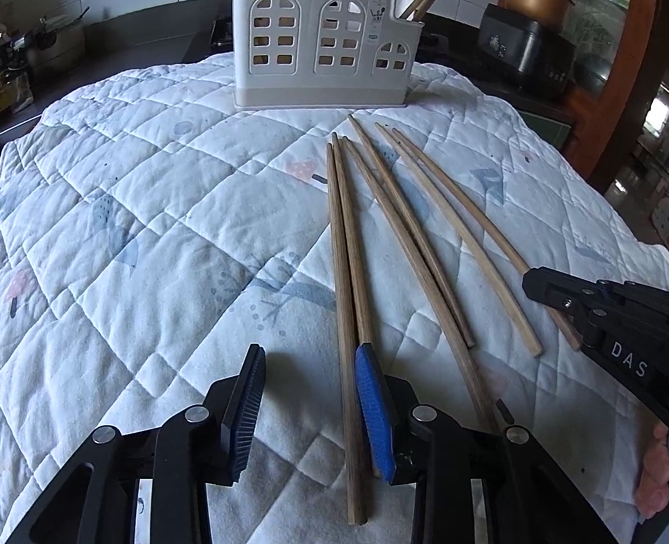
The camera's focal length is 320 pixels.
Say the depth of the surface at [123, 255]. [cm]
15.1 cm
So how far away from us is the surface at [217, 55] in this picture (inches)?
16.0 in
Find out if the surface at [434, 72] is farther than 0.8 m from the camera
no
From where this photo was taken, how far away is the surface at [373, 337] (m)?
0.141 m
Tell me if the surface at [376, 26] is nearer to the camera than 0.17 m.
no
